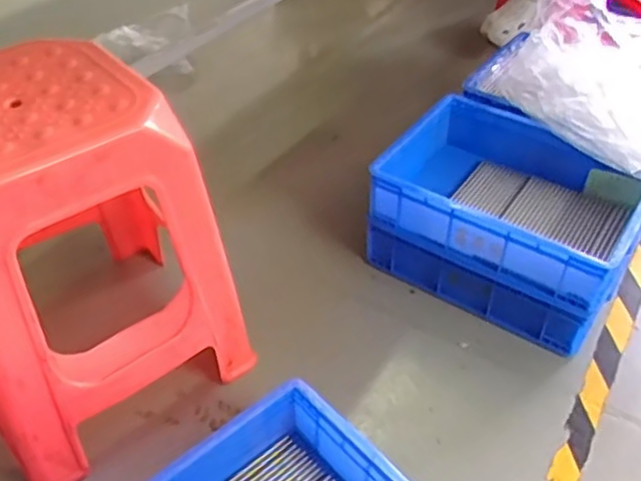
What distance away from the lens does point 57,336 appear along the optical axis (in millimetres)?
1277

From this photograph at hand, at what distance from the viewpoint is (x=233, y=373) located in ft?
3.176

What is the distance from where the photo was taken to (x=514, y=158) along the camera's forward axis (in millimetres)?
1161

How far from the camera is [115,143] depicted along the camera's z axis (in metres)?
0.685

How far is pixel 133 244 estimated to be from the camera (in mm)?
1143

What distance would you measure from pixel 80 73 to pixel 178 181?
17.7 centimetres

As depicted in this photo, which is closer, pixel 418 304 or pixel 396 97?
pixel 418 304

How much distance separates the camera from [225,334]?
94.1cm

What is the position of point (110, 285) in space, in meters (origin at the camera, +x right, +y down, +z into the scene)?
(-0.389, 0.083, 1.224)

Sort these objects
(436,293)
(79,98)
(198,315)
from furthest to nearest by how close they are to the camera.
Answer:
(436,293) → (198,315) → (79,98)

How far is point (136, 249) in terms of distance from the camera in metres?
1.149

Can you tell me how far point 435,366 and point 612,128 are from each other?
45.8cm

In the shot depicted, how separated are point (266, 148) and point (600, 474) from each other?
2.853 feet

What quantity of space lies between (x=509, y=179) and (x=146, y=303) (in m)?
0.691

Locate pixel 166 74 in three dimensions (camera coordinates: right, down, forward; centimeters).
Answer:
(-34.6, -37.3, 148.3)

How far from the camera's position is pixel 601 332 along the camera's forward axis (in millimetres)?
1004

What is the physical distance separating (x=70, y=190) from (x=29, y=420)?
0.295m

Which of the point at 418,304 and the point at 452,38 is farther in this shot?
the point at 452,38

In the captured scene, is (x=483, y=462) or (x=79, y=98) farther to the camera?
(x=483, y=462)

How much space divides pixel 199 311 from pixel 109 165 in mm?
262

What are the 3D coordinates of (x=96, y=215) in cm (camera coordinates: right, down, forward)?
(-37.6, -4.1, 111.1)

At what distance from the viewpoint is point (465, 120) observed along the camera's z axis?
117.9cm

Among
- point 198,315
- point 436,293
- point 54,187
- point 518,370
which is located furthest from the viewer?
point 436,293
